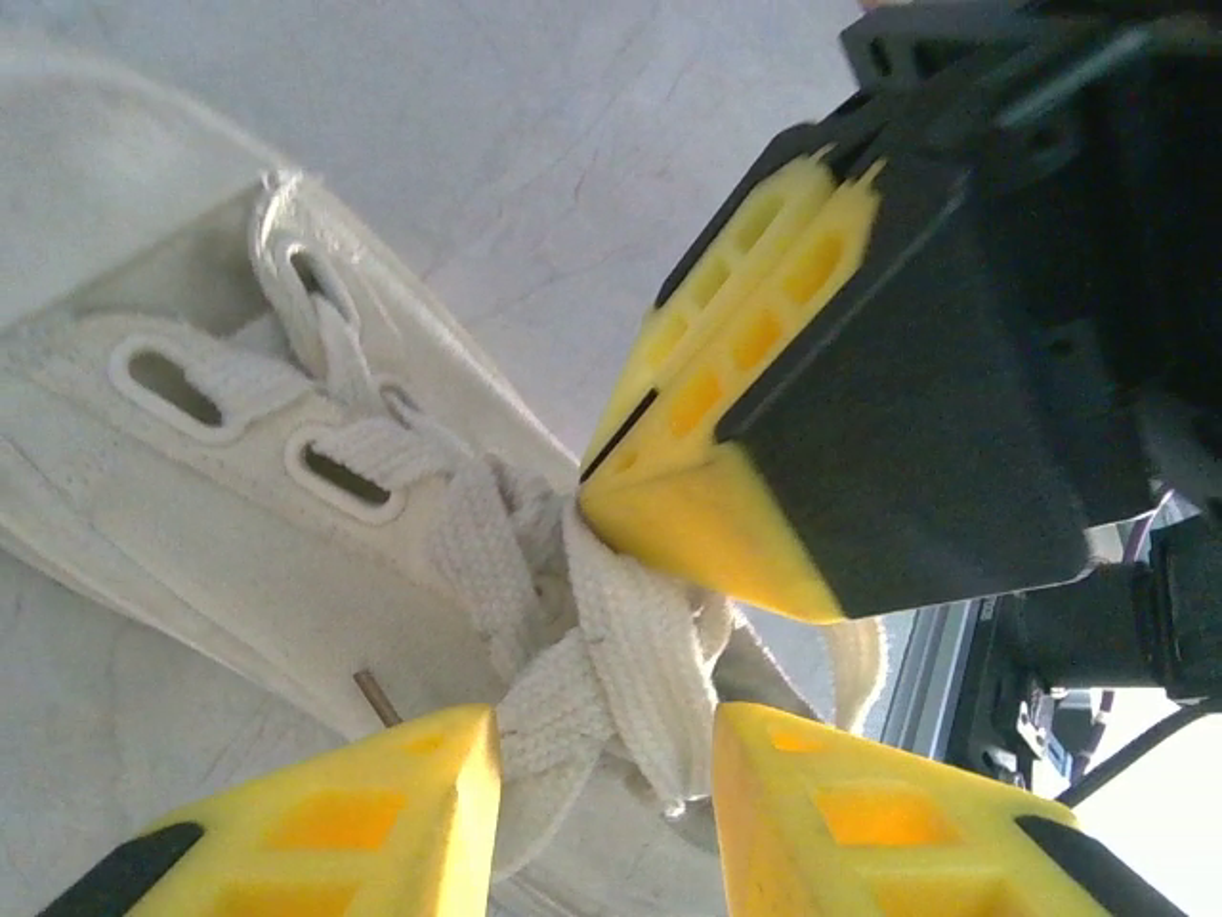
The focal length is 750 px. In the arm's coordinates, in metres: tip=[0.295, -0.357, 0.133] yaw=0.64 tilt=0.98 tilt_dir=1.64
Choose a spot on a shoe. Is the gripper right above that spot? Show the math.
Shoe: pixel (264, 453)
Going straight down, the gripper lands at: (309, 729)
Gap right in the image ≈ -0.031 m
Gap up in the image ≈ 0.048 m
Image right, in the arm's axes = (cos(yaw), sin(yaw)) = (cos(0.64), sin(0.64)) = (0.802, 0.597)
Image up, in the arm's axes = (-sin(yaw), cos(yaw)) = (-0.597, 0.802)
Move = gap right × image right + gap up × image up = -0.031 × (0.802, 0.597) + 0.048 × (-0.597, 0.802) = (-0.054, 0.020) m
Goal = tip + move = (0.295, -0.357) + (-0.054, 0.020) = (0.241, -0.337) m
Distance to move = √((-0.054)² + 0.020²) = 0.058 m
Lined up (within 0.02 m)? 0.058 ≥ 0.02, so no
